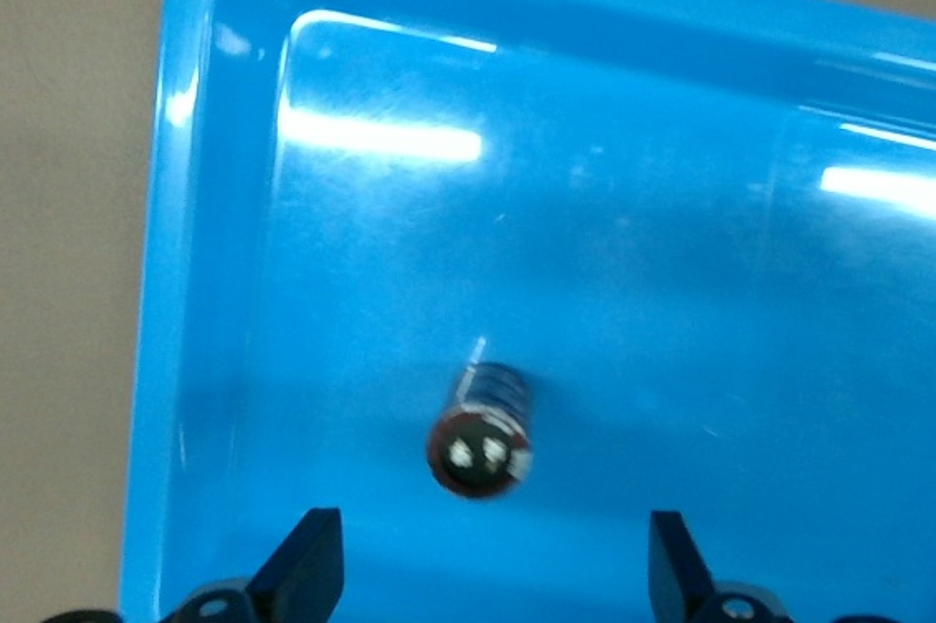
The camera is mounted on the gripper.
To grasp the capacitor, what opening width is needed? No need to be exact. 3 cm
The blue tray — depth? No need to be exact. 22 cm
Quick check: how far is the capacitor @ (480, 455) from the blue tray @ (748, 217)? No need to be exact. 12 cm
